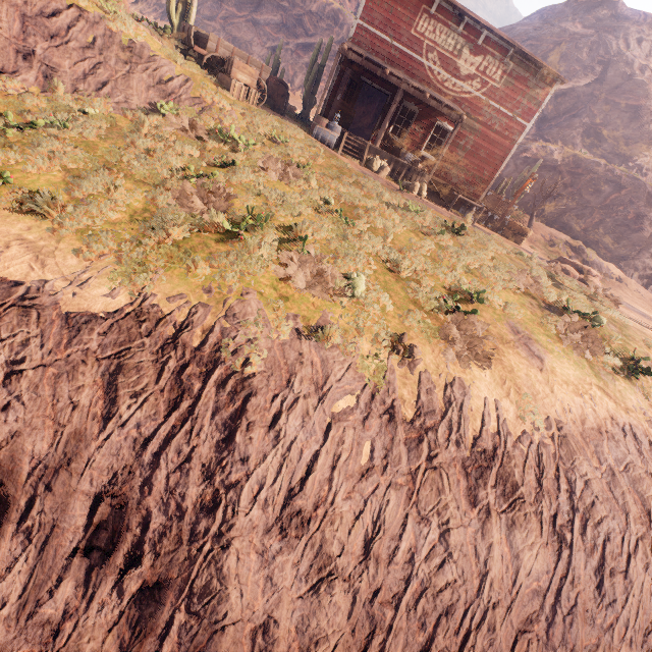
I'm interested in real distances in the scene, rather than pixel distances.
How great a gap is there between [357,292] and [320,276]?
2.74 feet

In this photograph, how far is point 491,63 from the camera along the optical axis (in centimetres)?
1545

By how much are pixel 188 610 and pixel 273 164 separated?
10.2 meters

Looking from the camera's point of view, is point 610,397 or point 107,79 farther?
point 107,79

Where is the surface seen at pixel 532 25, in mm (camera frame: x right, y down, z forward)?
(29149, -42392, 46062)

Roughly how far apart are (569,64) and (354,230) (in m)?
50.2

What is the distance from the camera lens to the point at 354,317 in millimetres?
6344

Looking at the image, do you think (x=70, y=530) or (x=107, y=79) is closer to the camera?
(x=70, y=530)

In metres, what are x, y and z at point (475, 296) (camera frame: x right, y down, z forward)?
(3.84, -0.75, 8.39)

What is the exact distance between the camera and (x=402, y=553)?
5.01m

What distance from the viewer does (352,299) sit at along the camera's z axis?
665 cm

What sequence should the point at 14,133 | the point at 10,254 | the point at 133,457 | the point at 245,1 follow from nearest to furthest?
1. the point at 133,457
2. the point at 10,254
3. the point at 14,133
4. the point at 245,1

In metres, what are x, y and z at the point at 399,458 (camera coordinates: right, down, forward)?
(1.20, 2.16, 5.30)

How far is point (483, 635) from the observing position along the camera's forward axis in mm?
5070

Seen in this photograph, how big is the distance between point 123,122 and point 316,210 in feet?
20.3

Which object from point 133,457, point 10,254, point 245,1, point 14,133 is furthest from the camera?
point 245,1

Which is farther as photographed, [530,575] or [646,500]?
[646,500]

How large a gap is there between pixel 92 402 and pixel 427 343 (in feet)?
18.9

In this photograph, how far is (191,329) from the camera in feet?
17.2

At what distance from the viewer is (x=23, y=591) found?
15.7 feet

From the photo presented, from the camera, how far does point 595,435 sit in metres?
6.77

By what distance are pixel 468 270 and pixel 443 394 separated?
482 cm

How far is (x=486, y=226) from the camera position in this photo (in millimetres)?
18734
